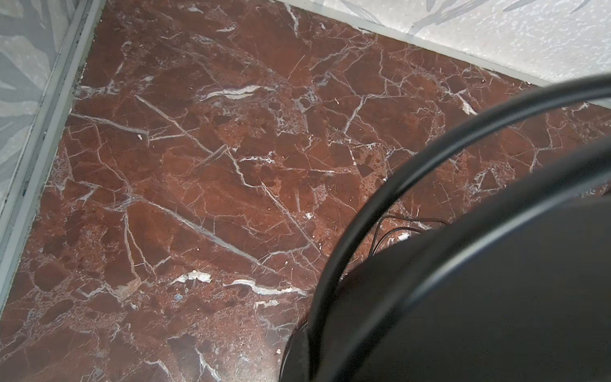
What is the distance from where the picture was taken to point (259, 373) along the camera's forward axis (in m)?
0.397

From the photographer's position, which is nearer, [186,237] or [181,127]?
[186,237]

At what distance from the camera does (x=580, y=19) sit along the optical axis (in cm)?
48.5

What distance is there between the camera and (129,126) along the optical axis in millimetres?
427

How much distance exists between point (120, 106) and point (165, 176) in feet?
0.400

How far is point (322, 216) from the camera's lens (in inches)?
17.90

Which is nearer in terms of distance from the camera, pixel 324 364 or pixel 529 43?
pixel 324 364

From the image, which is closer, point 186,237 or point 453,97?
point 186,237

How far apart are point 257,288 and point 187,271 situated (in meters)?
0.104

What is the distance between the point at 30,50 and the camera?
42.7cm

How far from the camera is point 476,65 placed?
572mm

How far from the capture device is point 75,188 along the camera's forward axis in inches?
15.73

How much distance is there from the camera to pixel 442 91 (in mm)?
545

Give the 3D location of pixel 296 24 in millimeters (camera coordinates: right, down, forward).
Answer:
(-15, -289, 510)

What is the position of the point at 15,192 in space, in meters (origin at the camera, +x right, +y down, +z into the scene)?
(-0.427, 0.002, 0.424)

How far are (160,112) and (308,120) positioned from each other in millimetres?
236

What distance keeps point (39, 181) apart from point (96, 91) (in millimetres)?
142
